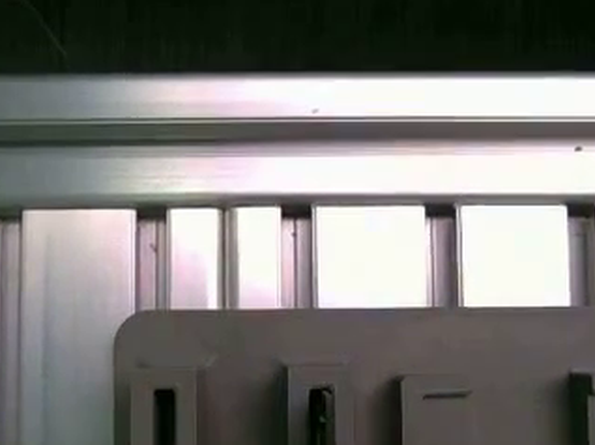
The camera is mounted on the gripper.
How much distance lies between the spot at 390,238 and the spot at 225,101, point to point?
A) 2.9 centimetres
B) 5.8 centimetres
C) 11.6 centimetres
B

How much distance lies between the spot at 145,79 and the spot at 586,421, point to point?
A) 14.7 centimetres
B) 27.7 centimetres
A

How much distance lies between the spot at 32,113 and the spot at 232,358, point to point?
A) 4.0 centimetres
B) 18.4 centimetres
C) 8.6 centimetres
D) 1.9 centimetres
C

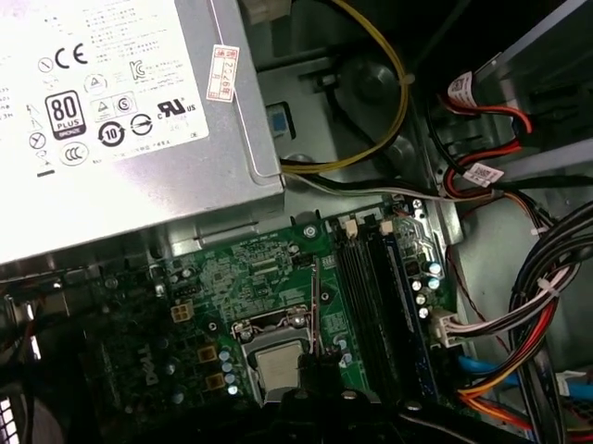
How much distance lies between the spot at 428,183 and the spot at 193,331, point to point?
A) 178.2 centimetres
B) 83.8 centimetres
C) 18.5 centimetres
D) 39.4 centimetres
C

How much distance lies between the spot at 229,24 and the spot at 333,207, point to point?
A) 16.2 centimetres
B) 29.7 centimetres
C) 54.3 centimetres
D) 8.9 centimetres
A

How much distance lies between the spot at 218,300 and the spot at 572,122, point to point?
A) 26.7 centimetres
B) 47.7 centimetres
C) 85.3 centimetres
A

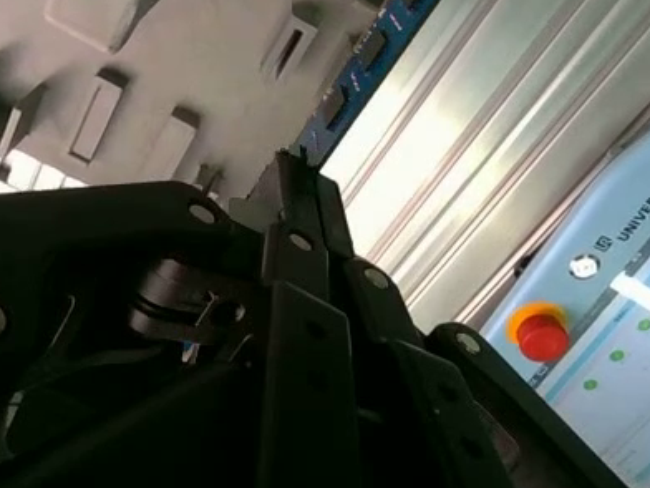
How much distance lies between the spot at 423,286 and the spot at 4,190, point to point?
A) 54.2 centimetres
B) 15.0 centimetres
C) 28.5 centimetres
C

How much distance lies between the spot at 332,246 and the spot at 413,110, point to point?
A) 14.0 centimetres
B) 52.7 centimetres
C) 102.3 centimetres
D) 27.1 centimetres
D

How much distance lies between the spot at 640,248 and the spot at 357,462, point to point?
A) 37.5 centimetres
B) 20.8 centimetres
C) 67.7 centimetres
A

